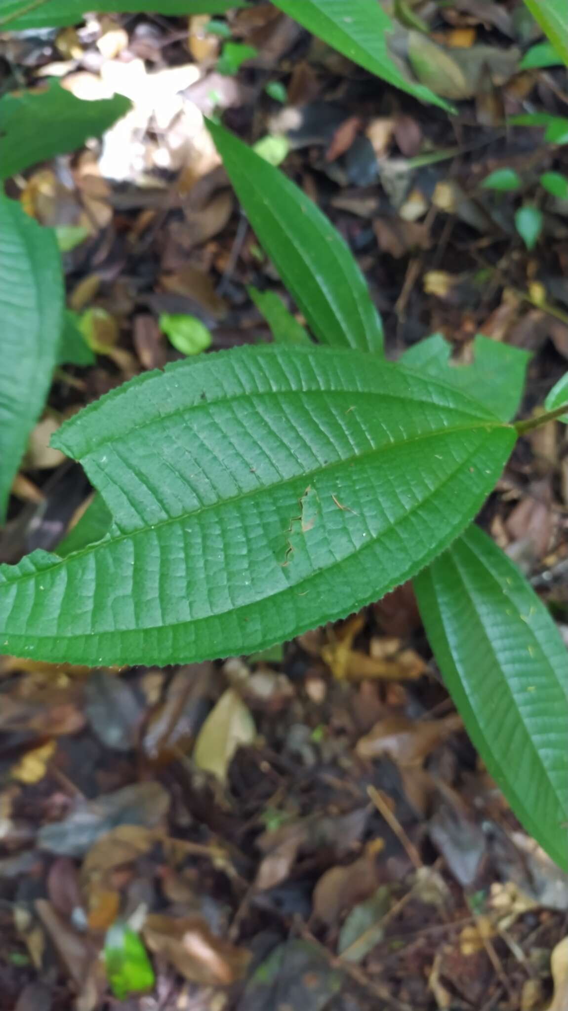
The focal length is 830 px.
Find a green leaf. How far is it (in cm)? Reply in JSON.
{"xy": [302, 250], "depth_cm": 31.4}
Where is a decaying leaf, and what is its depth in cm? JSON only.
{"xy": [104, 818], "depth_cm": 38.9}
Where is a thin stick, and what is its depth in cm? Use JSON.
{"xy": [395, 826], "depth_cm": 40.5}
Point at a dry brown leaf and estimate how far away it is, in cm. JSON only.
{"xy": [406, 738], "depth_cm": 40.6}
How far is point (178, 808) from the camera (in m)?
0.393
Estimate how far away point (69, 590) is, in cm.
20.9
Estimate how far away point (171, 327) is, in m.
0.414
